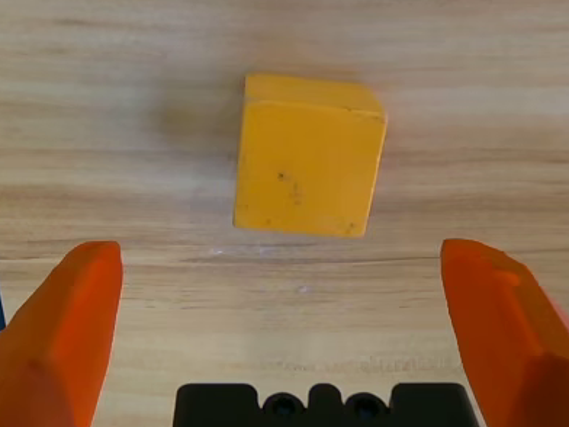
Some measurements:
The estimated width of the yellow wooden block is 4.0 centimetres.
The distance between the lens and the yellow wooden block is 16.2 centimetres.
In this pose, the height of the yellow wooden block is 3.9 centimetres.
